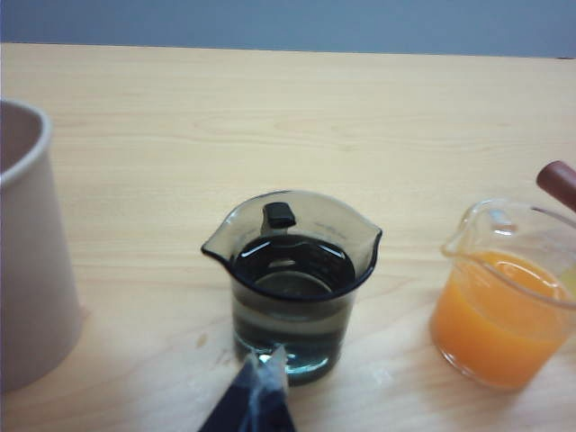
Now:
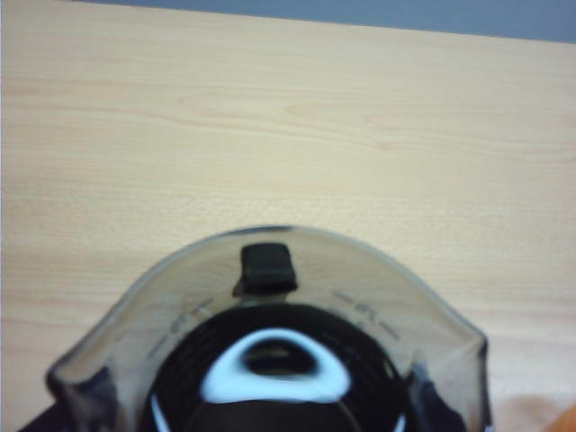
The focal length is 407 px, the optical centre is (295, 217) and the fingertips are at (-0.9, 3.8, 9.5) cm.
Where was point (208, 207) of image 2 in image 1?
[229, 196]
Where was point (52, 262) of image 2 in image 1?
[138, 235]
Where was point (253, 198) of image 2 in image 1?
[258, 189]
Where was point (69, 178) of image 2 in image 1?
[133, 183]
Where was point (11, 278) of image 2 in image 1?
[114, 245]
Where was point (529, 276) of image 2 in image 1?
[440, 227]
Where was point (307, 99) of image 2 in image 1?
[289, 117]
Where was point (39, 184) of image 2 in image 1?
[113, 188]
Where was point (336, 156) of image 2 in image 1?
[312, 157]
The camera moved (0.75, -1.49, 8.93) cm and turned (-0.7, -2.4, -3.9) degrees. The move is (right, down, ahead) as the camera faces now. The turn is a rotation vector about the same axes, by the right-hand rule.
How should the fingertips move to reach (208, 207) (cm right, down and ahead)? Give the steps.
Match in image 1: (229, 196)
Lens distortion: small
Corrected for the turn = (229, 196) rotated by (0.7, 2.4, 3.9) degrees = (248, 187)
Parallax in x = 248 - 208 = 40 px
Pixels from centre = 248 - 295 = -47 px
Depth = (focal length * move right - pixels from centre * move ahead) / parallax = (407 * 0.75 - (-47) * 8.93) / 40 = (305.25 - (-419.71)) / 40 = 724.96 / 40 = 18.1 cm
Right of the camera = (x - centre x) * depth / focal length = (208 - 295) * 18.1 / 407 = -3.9 cm
Down from the camera = (y - centre y) * depth / focal length = (207 - 217) * 18.1 / 407 = -0.4 cm
From the fingertips = (right, down, depth) - fingertips = (-3.9, -0.4, 18.1) - (-0.9, 3.8, 9.5) = (-3.0, -4.2, 8.6) cm
Between the fingers? no
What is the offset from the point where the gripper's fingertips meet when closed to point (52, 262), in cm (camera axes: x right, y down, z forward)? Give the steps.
Match in image 1: (138, 235)
Lens distortion: small
Corrected for the turn = (138, 235) rotated by (0.7, 2.4, 3.9) degrees = (157, 220)
Parallax in x = 157 - 52 = 105 px
Pixels from centre = 157 - 295 = -138 px
Depth = (focal length * move right - pixels from centre * move ahead) / parallax = (407 * 0.75 - (-138) * 8.93) / 105 = (305.25 - (-1232.34)) / 105 = 1537.59 / 105 = 14.6 cm
Right of the camera = (x - centre x) * depth / focal length = (52 - 295) * 14.6 / 407 = -8.7 cm
Down from the camera = (y - centre y) * depth / focal length = (262 - 217) * 14.6 / 407 = 1.6 cm
From the fingertips = (right, down, depth) - fingertips = (-8.7, 1.6, 14.6) - (-0.9, 3.8, 9.5) = (-7.8, -2.2, 5.1) cm
Between the fingers? no
